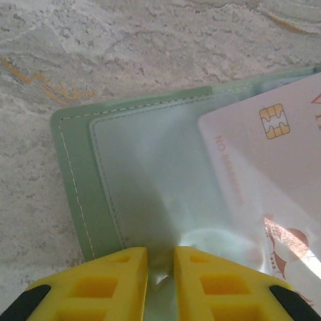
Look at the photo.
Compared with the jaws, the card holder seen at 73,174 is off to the left.
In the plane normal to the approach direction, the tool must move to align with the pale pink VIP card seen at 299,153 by 2.0 inches right and 1.3 inches up.
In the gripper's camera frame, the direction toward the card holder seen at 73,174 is up.
